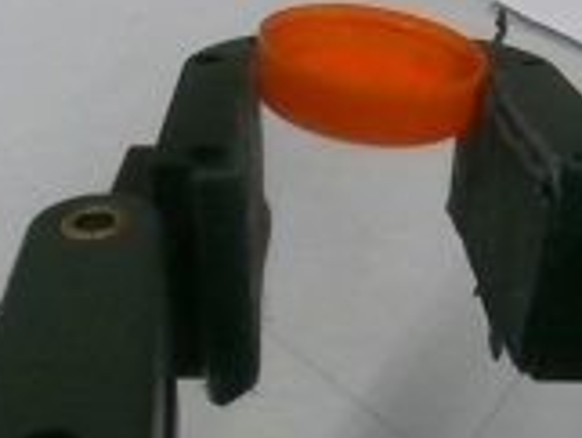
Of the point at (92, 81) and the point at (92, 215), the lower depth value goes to the point at (92, 215).
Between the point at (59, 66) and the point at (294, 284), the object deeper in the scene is the point at (59, 66).
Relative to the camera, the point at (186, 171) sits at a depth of 3.0 in.
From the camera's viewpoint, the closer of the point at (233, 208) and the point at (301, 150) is the point at (233, 208).
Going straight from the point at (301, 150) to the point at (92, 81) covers 2.4 in.
